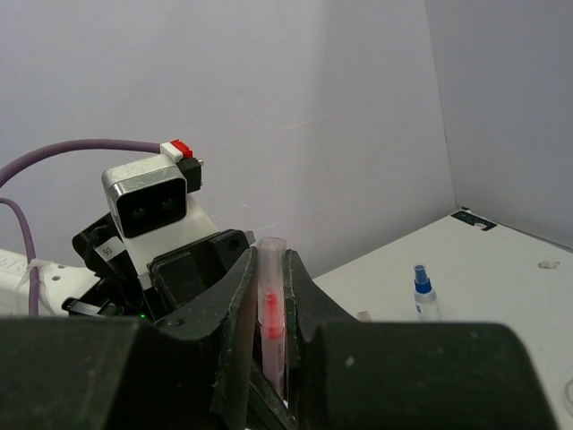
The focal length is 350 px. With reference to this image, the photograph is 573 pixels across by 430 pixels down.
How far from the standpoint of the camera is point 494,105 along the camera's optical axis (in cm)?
66.4

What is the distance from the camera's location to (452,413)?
0.03 m

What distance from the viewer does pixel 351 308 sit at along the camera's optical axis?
0.66 metres

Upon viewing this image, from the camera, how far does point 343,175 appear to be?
0.78 m

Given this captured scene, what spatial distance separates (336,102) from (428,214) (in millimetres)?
374

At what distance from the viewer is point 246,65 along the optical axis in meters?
0.66

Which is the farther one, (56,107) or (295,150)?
(295,150)

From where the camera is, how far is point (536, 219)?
2.232ft

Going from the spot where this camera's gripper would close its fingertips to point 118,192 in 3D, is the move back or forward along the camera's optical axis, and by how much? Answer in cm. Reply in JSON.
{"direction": "forward", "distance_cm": 3.9}

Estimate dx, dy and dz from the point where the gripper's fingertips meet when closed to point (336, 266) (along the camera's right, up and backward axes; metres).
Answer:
(0.126, -0.095, -0.701)

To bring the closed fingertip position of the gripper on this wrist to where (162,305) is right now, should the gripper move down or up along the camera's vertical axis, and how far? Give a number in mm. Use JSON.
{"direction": "down", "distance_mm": 37}

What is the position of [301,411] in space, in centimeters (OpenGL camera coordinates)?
(0.3, -3.4, -6.3)

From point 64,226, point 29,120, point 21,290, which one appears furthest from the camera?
point 64,226

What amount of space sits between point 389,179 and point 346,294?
293 millimetres

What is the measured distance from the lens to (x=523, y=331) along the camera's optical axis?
0.50 m

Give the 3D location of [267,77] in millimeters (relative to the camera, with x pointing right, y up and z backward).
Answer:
(-38, 275, -674)

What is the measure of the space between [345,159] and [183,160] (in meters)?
0.59

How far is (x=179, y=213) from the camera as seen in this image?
226 millimetres

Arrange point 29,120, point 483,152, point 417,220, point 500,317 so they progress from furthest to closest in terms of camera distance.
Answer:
point 417,220 > point 483,152 > point 29,120 > point 500,317

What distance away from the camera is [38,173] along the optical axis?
2.021 feet

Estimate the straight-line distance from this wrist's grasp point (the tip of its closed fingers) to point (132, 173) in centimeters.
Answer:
10.4

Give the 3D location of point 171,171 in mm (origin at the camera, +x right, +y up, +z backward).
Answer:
(-68, 28, -205)

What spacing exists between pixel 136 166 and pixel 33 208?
57.0 centimetres

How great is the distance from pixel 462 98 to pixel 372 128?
7.59 inches

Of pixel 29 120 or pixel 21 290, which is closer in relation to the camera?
pixel 21 290

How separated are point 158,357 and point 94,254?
264 millimetres
